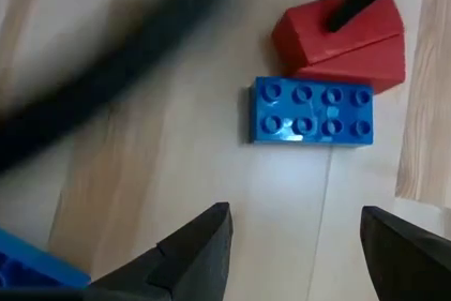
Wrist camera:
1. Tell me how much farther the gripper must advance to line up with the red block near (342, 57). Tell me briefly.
8.9 centimetres in the pointing direction.
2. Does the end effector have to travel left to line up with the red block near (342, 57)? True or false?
false
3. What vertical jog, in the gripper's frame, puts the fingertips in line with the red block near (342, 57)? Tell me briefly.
Shift 4.2 centimetres up.
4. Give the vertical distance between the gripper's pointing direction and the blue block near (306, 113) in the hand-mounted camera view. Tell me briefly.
Move 1.5 centimetres up.
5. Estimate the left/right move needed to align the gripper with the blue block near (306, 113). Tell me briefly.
It comes to 0.9 centimetres to the right.
